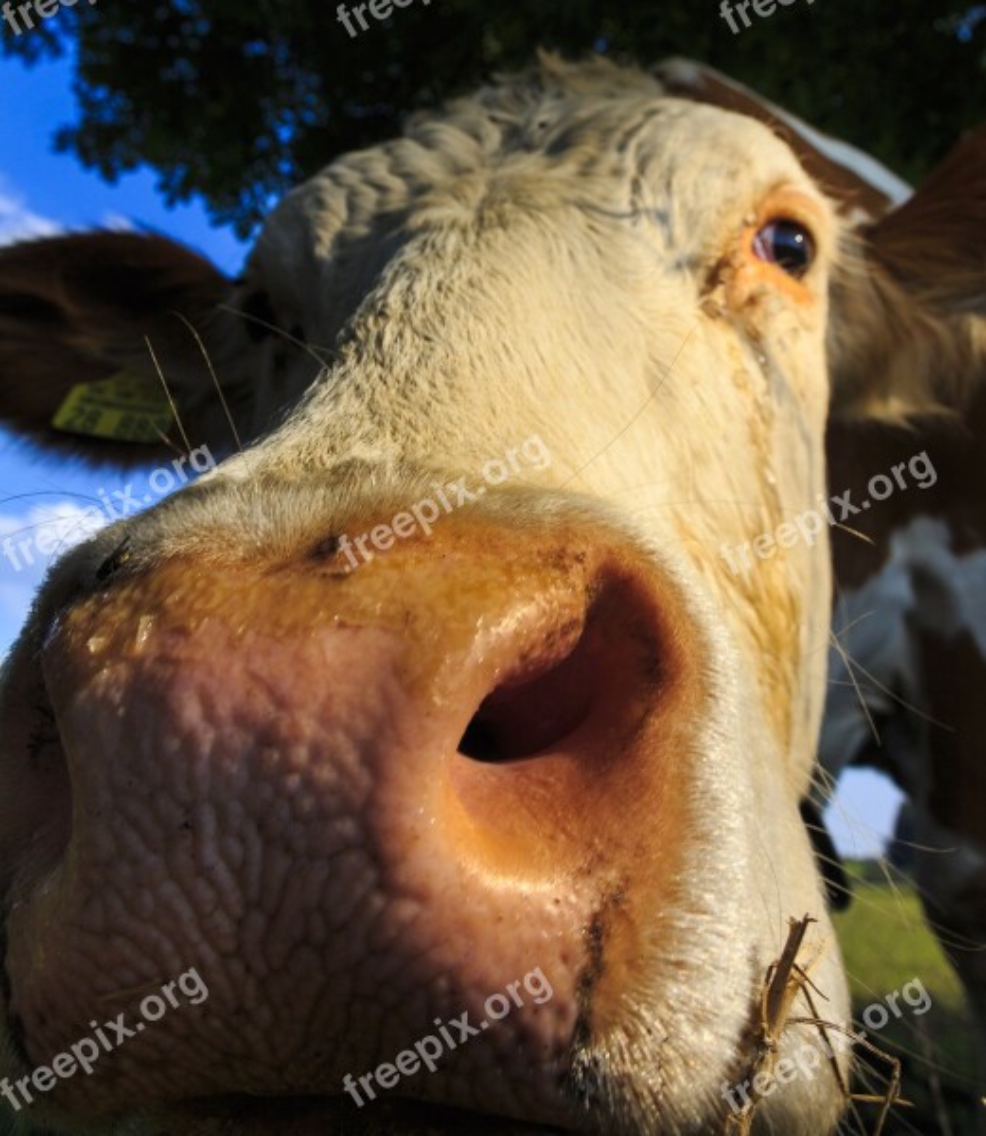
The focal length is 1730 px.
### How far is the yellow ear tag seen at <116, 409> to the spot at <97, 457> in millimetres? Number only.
48

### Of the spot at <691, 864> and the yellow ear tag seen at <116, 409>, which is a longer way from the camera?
yellow ear tag seen at <116, 409>

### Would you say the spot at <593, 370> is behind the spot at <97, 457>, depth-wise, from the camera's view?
Nope

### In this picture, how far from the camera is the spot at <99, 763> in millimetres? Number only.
394

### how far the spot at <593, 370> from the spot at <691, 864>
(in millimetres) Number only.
163

